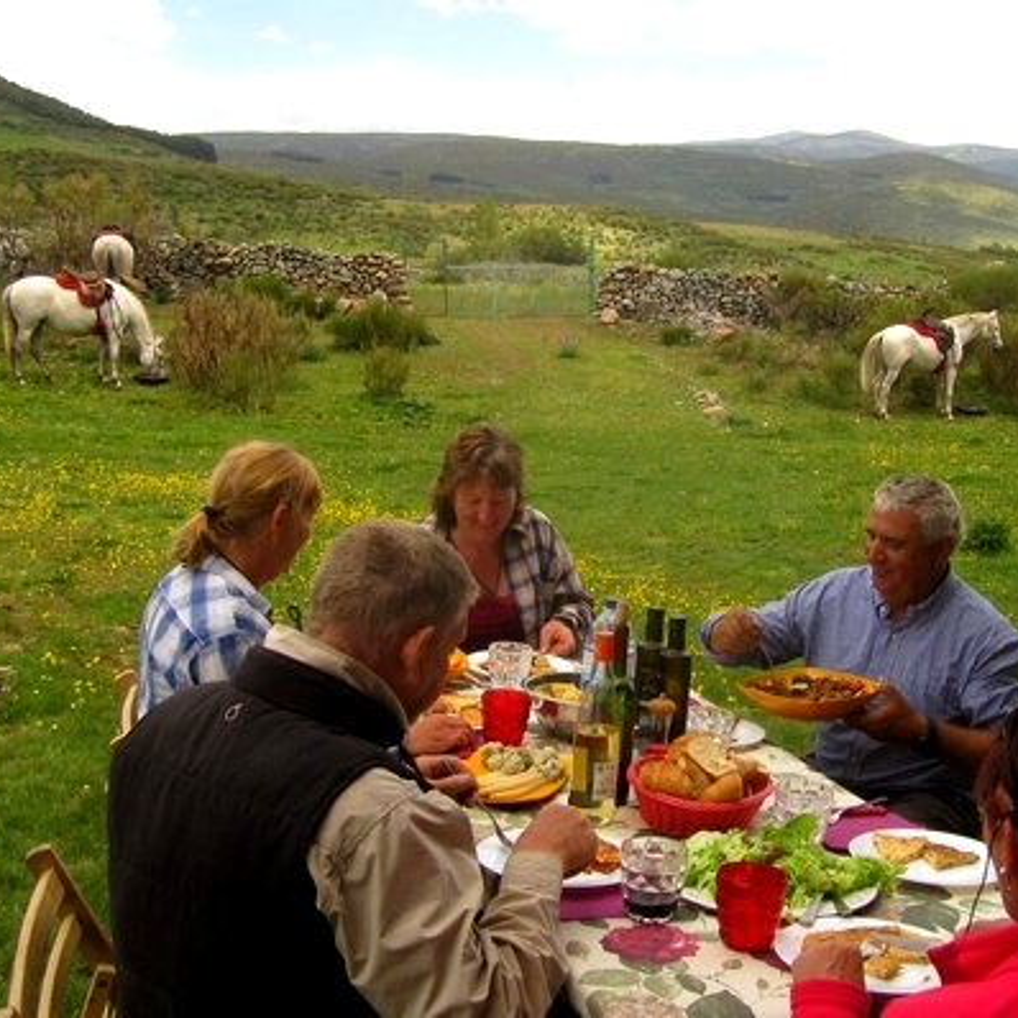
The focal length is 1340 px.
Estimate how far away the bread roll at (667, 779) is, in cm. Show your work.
Edge pixels: (637, 774), (697, 789)
Actual size ≈ 14.1 cm
Apparent size = √((697 − 637)² + (789 − 774)²) = 62 px
Depth = focal length × actual size ÷ apparent size = 1340 × 14.1 ÷ 62 = 304.7 cm
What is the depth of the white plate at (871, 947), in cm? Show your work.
Edge pixels: (772, 944), (936, 971)
Actual size ≈ 30.7 cm
Apparent size = √((936 − 772)² + (971 − 944)²) = 166 px
Depth = focal length × actual size ÷ apparent size = 1340 × 30.7 ÷ 166 = 247.8 cm
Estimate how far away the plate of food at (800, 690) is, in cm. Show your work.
Edge pixels: (738, 684), (870, 700)
Actual size ≈ 34.8 cm
Apparent size = √((870 − 738)² + (700 − 684)²) = 133 px
Depth = focal length × actual size ÷ apparent size = 1340 × 34.8 ÷ 133 = 350.6 cm
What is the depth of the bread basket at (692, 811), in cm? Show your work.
Edge pixels: (629, 781), (771, 793)
Actual size ≈ 32.0 cm
Apparent size = √((771 − 629)² + (793 − 781)²) = 143 px
Depth = focal length × actual size ÷ apparent size = 1340 × 32.0 ÷ 143 = 299.9 cm
